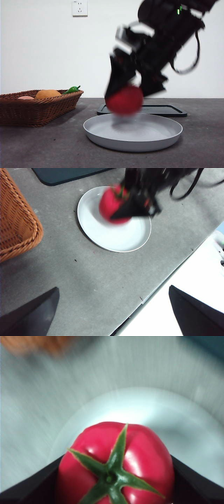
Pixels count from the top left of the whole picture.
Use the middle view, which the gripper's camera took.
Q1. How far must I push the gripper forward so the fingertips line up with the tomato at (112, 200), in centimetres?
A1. 23.4 cm.

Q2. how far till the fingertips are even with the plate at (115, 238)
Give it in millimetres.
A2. 260 mm.

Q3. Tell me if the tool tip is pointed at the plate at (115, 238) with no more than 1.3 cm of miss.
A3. No.

